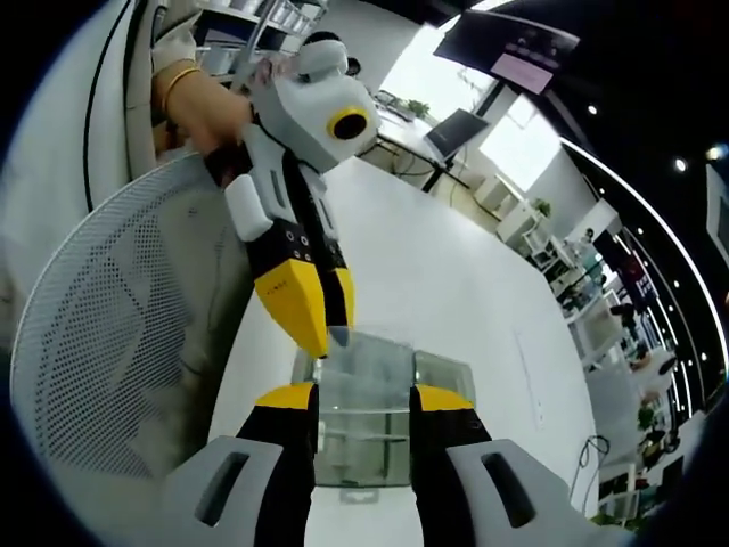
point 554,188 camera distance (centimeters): 391.0
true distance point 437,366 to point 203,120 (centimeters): 35.1
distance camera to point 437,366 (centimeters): 29.4
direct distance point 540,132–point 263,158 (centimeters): 571.3
